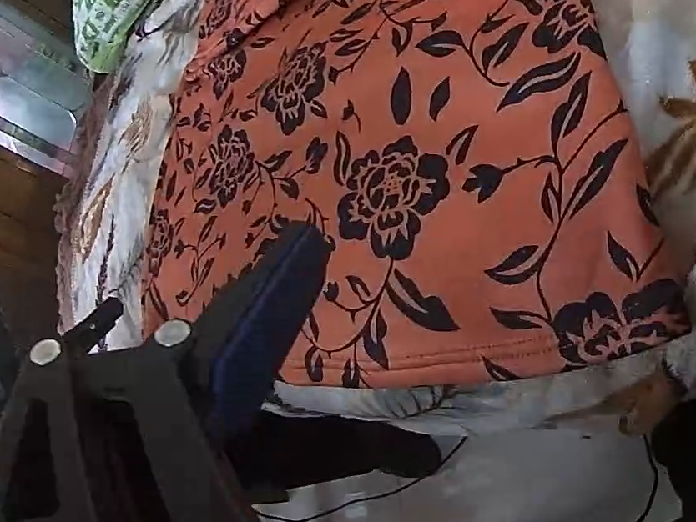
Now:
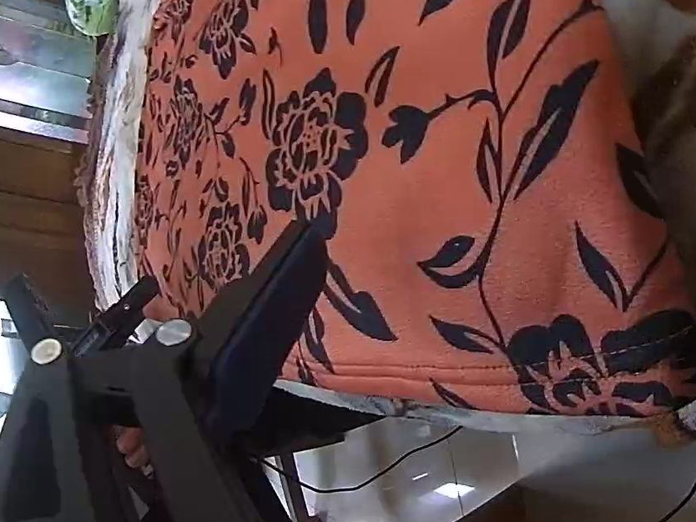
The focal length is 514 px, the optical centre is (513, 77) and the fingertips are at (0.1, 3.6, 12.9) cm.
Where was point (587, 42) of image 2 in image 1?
[620, 129]
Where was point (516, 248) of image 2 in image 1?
[566, 251]
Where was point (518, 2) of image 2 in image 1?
[576, 103]
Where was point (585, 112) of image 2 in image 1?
[618, 167]
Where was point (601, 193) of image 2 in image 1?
[625, 212]
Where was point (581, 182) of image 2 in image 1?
[613, 207]
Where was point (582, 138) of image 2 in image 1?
[615, 182]
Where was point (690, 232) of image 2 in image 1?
[675, 238]
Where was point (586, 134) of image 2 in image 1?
[618, 180]
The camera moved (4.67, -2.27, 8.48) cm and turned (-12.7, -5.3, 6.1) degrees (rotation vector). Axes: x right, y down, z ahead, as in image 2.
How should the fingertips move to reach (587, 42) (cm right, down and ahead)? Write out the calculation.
In image 1: (620, 129)
Lens distortion: small
Corrected for the turn = (620, 129) rotated by (12.7, 5.3, -6.1) degrees = (670, 0)
Parallax in x = 670 − 587 = 83 px
Pixels from centre = 670 − 513 = 157 px
Depth = (focal length × move right − pixels from centre × move ahead) / parallax = (514 × 4.67 − 157 × 8.48) / 83 = (2400.38 − 1331.36) / 83 = 1069.02 / 83 = 12.9 cm
Right of the camera = (x − centre x) × depth / focal length = (587 − 513) × 12.9 / 514 = 1.9 cm
Down from the camera = (y − centre y) × depth / focal length = (42 − 77) × 12.9 / 514 = -0.9 cm
From the fingertips = (right, down, depth) − fingertips = (1.9, -0.9, 12.9) − (0.1, 3.6, 12.9) = (1.8, -4.5, 0.0) cm
If I closed now, would that point be between the fingertips? no
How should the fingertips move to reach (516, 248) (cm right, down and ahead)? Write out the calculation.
In image 1: (566, 251)
Lens distortion: small
Corrected for the turn = (566, 251) rotated by (12.7, 5.3, -6.1) degrees = (623, 124)
Parallax in y = 124 − 248 = -124 px
Pixels from centre = 124 − 77 = 47 px
Depth = (focal length × move down − pixels from centre × move ahead) / parallax = (514 × (-2.27) − 47 × 8.48) / (-124) = (-1166.78 − 398.56) / (-124) = -1565.34 / (-124) = 12.6 cm
Right of the camera ≈ 0.1 cm
Down from the camera ≈ 4.4 cm
From the fingertips = (right, down, depth) − fingertips = (0.1, 4.4, 12.6) − (0.1, 3.6, 12.9) = (0.0, 0.8, -0.3) cm
If I closed now, would that point be between the fingertips? yes
